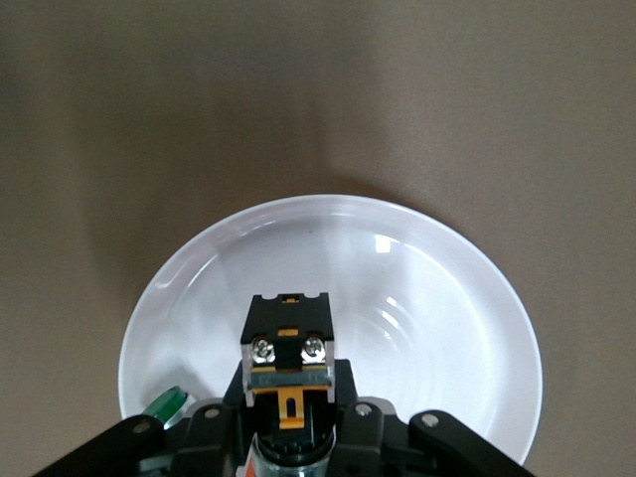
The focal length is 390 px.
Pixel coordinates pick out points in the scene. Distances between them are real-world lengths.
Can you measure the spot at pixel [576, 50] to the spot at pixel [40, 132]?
22.6 cm.
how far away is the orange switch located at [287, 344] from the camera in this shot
11.7 cm.
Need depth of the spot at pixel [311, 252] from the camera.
16.9 cm.
